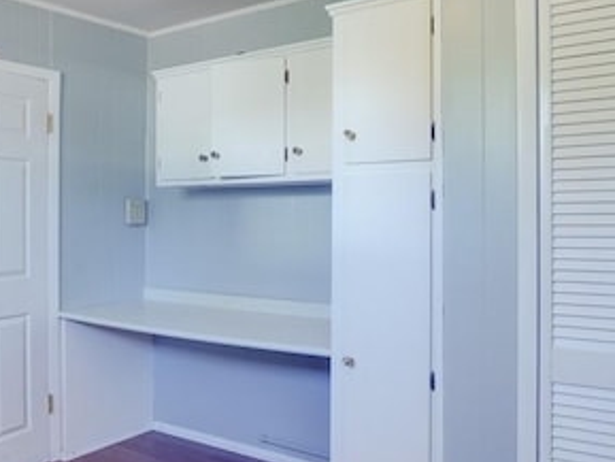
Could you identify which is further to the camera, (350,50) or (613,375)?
(350,50)

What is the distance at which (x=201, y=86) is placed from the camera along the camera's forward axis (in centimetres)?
326

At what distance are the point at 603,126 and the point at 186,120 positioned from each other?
221cm

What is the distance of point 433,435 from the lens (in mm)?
2018

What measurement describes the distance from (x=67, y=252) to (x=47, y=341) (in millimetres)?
482

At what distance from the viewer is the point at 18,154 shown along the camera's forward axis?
3.17m

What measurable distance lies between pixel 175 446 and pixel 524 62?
2.84m

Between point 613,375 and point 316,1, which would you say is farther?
point 316,1

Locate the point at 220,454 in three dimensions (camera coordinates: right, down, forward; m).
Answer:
(-0.48, 1.24, 3.45)

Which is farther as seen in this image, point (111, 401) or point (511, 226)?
point (111, 401)

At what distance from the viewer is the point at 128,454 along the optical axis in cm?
347

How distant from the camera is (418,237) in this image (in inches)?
80.7

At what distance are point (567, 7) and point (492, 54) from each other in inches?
9.0

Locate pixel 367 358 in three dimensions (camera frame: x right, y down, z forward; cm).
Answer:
(21, 45, 217)

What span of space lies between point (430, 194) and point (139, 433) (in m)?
2.61

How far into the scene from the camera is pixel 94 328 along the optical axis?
11.5ft

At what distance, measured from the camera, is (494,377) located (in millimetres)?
1843

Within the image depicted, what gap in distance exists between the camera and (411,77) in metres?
2.10

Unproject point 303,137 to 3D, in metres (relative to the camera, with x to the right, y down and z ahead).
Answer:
(-0.01, -0.42, 2.87)

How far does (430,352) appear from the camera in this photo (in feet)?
6.62

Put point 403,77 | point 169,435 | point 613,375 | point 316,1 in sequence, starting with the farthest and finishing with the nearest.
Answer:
point 169,435 > point 316,1 > point 403,77 > point 613,375

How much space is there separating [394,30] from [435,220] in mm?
669

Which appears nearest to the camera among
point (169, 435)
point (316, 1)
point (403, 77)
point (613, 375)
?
point (613, 375)
